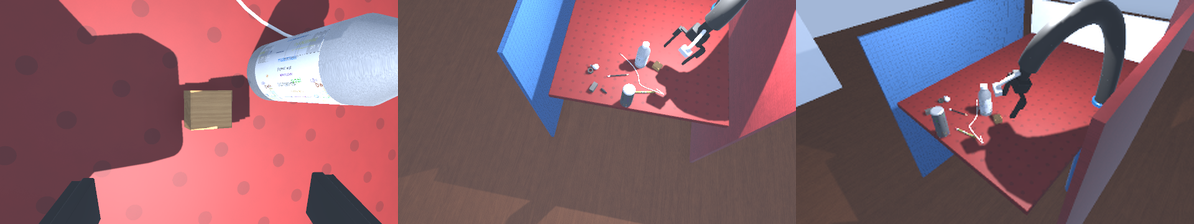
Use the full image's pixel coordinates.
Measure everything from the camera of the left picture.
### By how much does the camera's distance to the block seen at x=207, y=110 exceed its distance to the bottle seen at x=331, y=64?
5.9 cm

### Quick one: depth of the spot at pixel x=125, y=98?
20.9 cm

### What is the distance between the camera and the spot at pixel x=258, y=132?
25.4 cm

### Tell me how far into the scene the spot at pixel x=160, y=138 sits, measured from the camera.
22.1 cm

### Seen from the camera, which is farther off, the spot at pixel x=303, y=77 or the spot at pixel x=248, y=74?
The spot at pixel x=248, y=74

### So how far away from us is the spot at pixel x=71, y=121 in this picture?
19.7 cm

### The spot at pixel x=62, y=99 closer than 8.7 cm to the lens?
Nope

